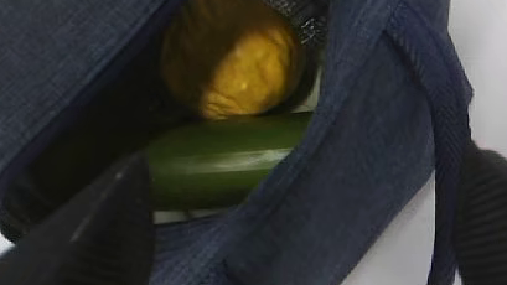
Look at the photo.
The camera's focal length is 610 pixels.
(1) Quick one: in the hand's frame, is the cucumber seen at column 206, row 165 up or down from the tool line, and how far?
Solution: down: 7.3 centimetres
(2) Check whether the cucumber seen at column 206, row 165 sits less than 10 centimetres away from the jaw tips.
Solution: no
